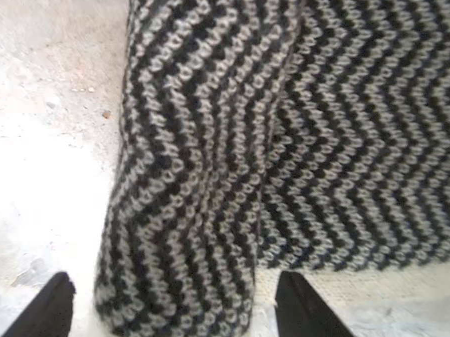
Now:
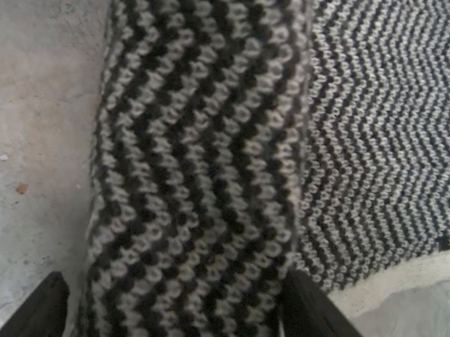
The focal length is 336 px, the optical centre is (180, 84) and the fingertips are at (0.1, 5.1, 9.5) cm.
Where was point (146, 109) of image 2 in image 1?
[164, 66]
